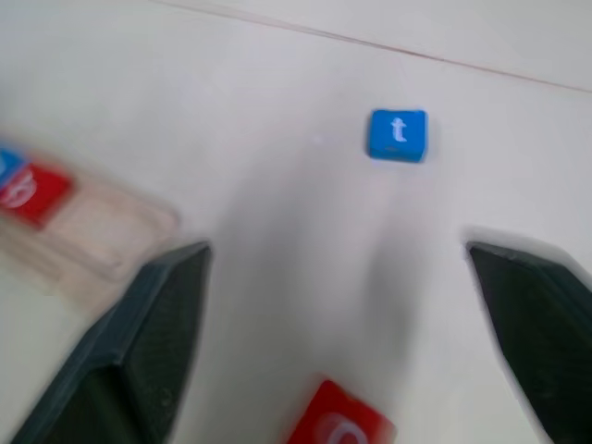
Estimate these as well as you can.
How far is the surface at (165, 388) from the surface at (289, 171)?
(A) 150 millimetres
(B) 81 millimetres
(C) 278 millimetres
A
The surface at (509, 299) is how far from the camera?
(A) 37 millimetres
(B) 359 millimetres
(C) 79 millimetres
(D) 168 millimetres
C
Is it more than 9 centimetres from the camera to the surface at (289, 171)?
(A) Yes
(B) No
A
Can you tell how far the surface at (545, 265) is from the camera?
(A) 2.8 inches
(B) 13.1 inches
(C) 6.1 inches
A
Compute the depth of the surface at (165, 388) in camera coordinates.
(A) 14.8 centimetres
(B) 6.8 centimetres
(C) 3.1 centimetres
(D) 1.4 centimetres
B
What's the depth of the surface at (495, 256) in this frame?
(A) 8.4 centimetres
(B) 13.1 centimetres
A
